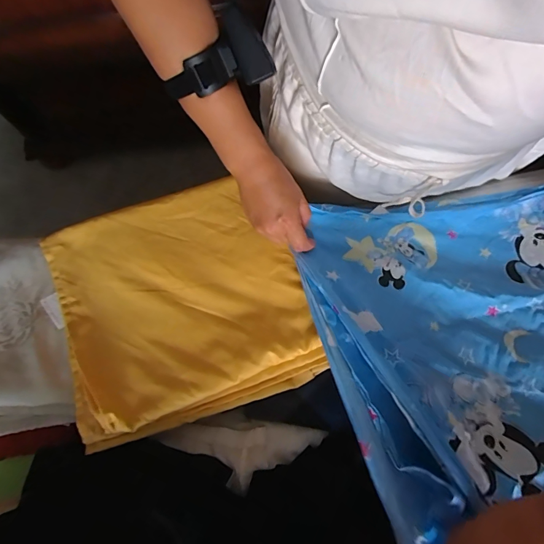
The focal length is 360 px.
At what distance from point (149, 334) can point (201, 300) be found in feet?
0.256

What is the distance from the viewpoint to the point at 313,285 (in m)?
0.461

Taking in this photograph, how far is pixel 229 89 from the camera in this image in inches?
14.79

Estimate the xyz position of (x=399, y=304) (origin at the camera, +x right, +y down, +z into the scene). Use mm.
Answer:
(177, 45, 506)

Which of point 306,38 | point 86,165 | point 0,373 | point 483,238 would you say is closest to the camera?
point 306,38

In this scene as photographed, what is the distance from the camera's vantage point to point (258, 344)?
1.504 ft

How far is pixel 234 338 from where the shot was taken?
0.465m

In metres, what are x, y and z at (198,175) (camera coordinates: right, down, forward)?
(-0.281, -0.367, 1.382)

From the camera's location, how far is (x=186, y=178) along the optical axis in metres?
1.381

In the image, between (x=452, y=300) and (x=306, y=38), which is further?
(x=452, y=300)

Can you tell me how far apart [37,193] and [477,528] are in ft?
5.071

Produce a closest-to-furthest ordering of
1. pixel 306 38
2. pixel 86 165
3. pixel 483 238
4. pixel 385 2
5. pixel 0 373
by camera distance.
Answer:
pixel 385 2 → pixel 306 38 → pixel 0 373 → pixel 483 238 → pixel 86 165

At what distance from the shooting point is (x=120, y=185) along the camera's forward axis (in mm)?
1363

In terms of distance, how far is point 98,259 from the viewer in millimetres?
492

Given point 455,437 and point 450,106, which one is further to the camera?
point 455,437

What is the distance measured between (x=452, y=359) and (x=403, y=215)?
0.719 ft

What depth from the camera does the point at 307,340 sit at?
0.458m

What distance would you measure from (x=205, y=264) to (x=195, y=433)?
22.3 centimetres

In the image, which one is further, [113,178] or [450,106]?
[113,178]

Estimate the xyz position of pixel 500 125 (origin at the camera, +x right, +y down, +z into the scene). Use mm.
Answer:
(175, -112, 279)

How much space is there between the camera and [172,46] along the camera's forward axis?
353 millimetres

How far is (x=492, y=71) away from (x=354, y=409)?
0.331 meters

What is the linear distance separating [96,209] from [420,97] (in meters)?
1.328
